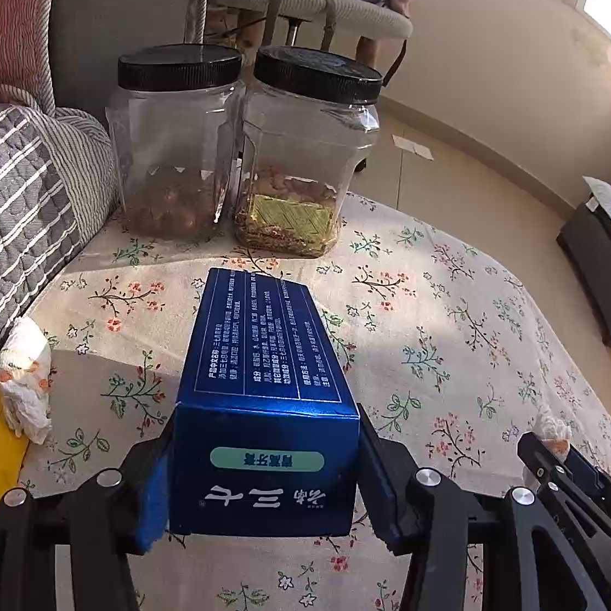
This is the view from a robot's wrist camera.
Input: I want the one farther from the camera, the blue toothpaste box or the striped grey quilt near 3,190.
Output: The striped grey quilt
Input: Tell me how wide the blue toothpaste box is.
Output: 5.2 cm
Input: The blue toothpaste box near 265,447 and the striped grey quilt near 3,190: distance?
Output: 22.5 cm
